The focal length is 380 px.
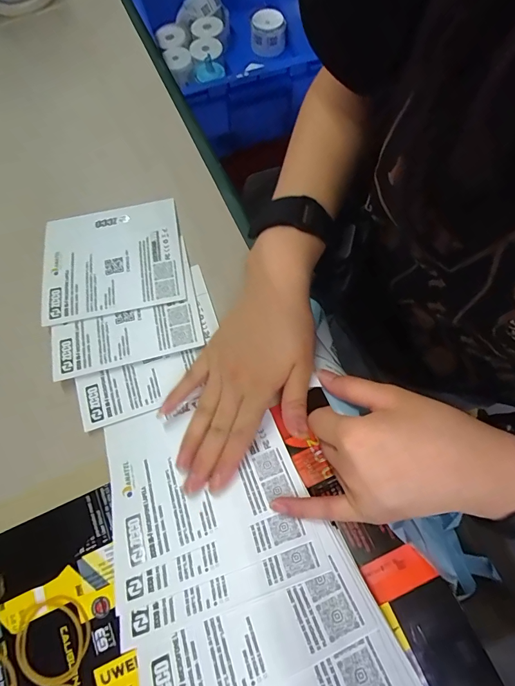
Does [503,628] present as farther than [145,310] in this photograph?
Yes

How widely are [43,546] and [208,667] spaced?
0.483ft

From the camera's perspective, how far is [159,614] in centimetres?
20.8

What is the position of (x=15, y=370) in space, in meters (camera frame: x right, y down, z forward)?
(-0.396, 0.045, 0.616)

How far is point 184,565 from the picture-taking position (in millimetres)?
221

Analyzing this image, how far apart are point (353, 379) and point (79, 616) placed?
0.238 meters

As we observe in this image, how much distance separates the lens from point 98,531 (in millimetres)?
265

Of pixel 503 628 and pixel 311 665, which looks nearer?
pixel 311 665

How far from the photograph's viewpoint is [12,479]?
25.24 inches

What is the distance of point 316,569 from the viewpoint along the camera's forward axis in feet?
0.692

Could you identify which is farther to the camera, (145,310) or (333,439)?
(145,310)

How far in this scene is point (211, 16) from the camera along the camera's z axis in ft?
2.549

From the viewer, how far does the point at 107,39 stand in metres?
0.540

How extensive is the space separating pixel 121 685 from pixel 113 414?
170 millimetres

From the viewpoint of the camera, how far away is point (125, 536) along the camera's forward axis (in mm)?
234

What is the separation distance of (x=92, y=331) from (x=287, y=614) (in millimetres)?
240

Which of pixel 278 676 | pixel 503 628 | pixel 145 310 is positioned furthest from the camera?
pixel 503 628

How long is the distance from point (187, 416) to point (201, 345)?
55 millimetres

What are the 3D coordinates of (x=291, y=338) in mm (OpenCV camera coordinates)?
(23, -3, 254)

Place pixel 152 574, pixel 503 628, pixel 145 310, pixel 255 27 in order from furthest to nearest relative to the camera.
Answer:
pixel 255 27 > pixel 503 628 > pixel 145 310 > pixel 152 574

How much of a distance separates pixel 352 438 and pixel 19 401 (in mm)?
619

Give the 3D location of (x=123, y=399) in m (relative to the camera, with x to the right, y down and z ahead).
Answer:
(-0.103, 0.044, 0.289)

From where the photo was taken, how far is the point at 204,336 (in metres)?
0.301
